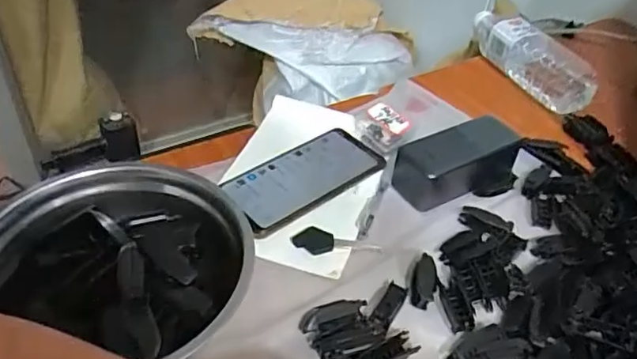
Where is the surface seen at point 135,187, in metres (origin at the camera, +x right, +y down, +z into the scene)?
(-0.157, 0.006, 0.471)

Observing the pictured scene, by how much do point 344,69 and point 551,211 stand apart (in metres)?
0.726

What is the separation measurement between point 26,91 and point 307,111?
2.794 feet

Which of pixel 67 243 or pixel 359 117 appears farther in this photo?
pixel 359 117

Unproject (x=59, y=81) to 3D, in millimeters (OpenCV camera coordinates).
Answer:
(-585, -222, 1235)

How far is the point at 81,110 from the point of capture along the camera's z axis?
1291mm

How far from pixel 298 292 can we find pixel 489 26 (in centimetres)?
49.7

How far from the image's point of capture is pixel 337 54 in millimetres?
1161

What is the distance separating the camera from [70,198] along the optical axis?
1.486ft

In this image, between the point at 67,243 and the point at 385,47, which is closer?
the point at 67,243

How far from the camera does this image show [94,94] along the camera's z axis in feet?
4.231

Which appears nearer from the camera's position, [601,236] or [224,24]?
[601,236]

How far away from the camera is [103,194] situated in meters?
0.467

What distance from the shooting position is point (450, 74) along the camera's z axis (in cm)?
70.2

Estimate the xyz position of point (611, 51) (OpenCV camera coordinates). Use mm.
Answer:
(441, -192, 823)

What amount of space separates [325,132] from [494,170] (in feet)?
0.591

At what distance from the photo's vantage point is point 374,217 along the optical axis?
51.3 centimetres

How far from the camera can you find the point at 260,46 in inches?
46.32

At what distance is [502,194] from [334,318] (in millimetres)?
235

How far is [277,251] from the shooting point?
1.567 ft

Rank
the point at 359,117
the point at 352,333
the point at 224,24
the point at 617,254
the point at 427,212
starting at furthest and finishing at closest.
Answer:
the point at 224,24, the point at 359,117, the point at 427,212, the point at 617,254, the point at 352,333

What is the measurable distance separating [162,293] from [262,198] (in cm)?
14.9

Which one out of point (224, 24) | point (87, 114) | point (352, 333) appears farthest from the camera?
point (87, 114)
